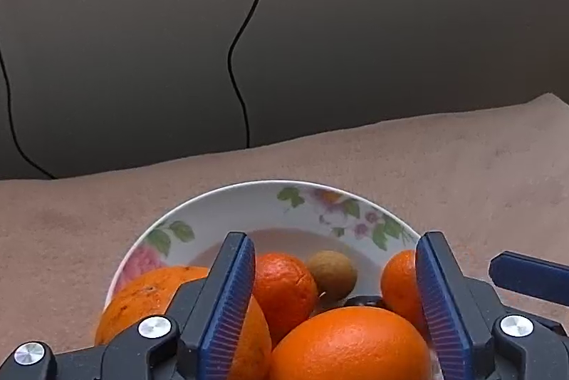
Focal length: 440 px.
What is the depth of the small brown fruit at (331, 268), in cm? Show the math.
Real size ≈ 2.7 cm
Opposite edges: (323, 250), (345, 297)
Size in the image = √((345 − 323)² + (297 − 250)²) = 52 px
Depth = focal length × real size ÷ size in the image = 440 × 2.7 ÷ 52 = 22.8 cm
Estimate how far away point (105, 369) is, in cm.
6.2
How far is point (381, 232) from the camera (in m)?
0.24
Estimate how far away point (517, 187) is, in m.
0.33
